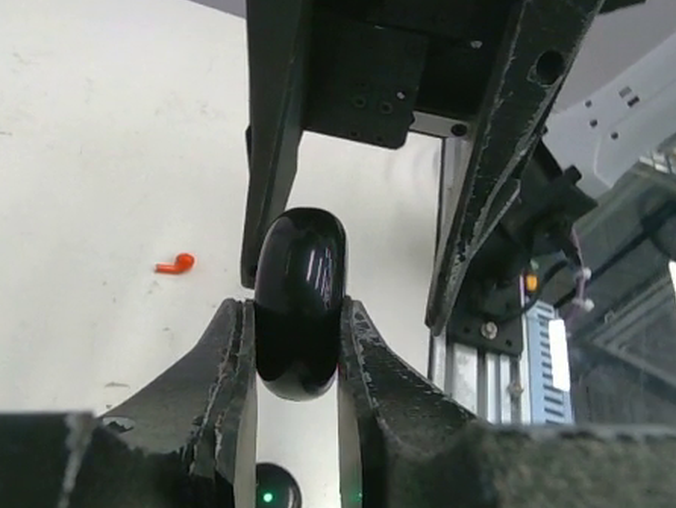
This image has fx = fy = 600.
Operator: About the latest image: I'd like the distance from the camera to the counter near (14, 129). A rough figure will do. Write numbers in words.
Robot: fifty-two centimetres
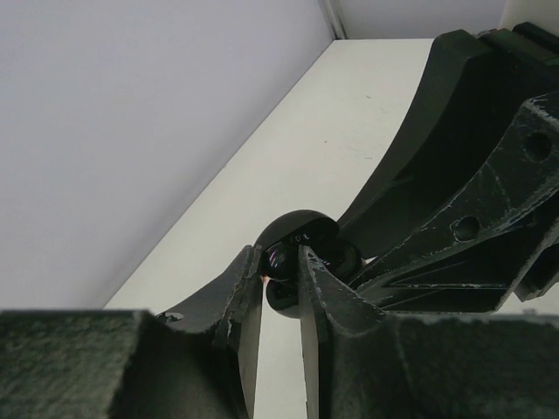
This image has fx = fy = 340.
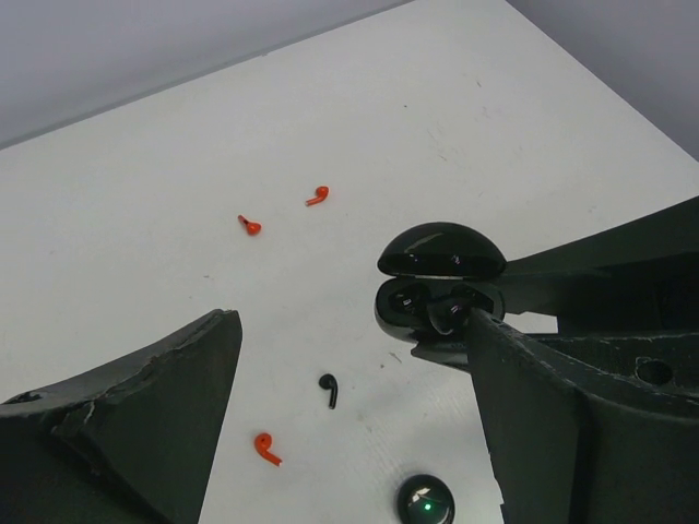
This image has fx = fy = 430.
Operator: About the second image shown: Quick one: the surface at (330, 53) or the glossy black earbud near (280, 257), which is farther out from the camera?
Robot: the surface at (330, 53)
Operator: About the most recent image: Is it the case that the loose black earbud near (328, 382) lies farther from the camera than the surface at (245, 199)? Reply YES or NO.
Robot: NO
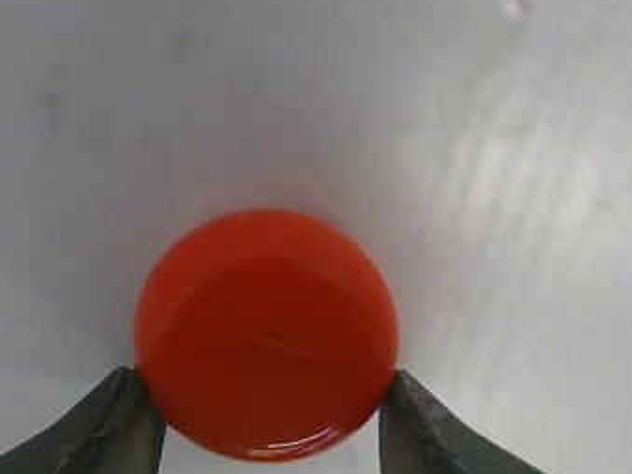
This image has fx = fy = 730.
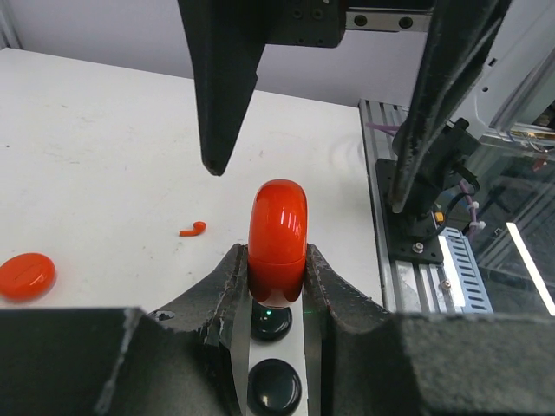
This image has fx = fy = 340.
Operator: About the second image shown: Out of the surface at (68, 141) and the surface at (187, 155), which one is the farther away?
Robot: the surface at (187, 155)
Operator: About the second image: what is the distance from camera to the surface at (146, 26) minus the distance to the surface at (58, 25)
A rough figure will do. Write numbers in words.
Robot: seven centimetres
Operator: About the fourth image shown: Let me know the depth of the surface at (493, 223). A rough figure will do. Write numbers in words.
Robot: fourteen centimetres
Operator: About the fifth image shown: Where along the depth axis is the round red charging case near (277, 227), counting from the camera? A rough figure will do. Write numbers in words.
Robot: eleven centimetres
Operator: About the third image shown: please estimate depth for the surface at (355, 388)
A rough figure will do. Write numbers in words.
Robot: forty-one centimetres
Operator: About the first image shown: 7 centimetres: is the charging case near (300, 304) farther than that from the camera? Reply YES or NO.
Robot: YES
